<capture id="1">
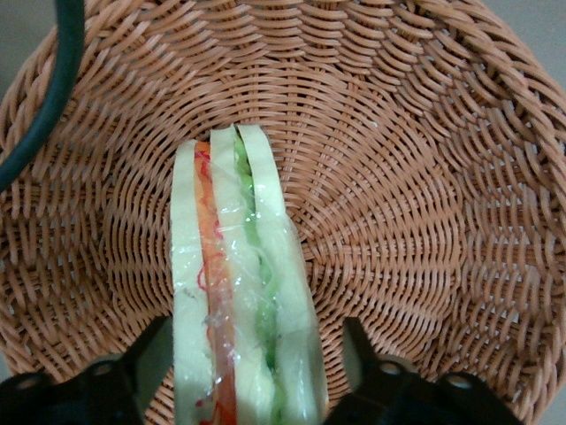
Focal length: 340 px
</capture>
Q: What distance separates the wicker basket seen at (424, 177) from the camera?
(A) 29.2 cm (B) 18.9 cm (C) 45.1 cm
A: B
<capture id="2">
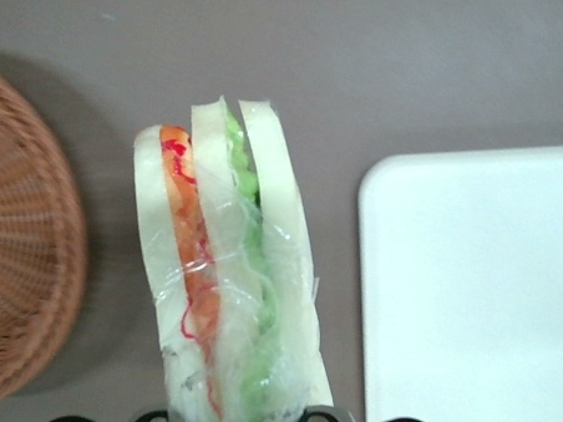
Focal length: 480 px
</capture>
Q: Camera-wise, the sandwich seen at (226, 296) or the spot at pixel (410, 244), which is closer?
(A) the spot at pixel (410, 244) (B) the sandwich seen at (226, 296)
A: B
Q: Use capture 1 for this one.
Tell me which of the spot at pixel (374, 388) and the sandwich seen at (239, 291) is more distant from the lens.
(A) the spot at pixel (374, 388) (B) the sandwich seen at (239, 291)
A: B
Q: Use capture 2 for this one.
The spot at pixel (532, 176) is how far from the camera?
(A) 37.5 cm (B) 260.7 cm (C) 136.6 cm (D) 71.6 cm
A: A
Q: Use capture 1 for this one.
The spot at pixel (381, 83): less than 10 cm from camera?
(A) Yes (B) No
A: B
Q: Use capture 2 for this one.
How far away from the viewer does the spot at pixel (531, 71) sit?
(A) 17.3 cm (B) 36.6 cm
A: B
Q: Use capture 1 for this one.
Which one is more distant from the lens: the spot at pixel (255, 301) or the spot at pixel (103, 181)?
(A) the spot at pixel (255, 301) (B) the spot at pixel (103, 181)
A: B
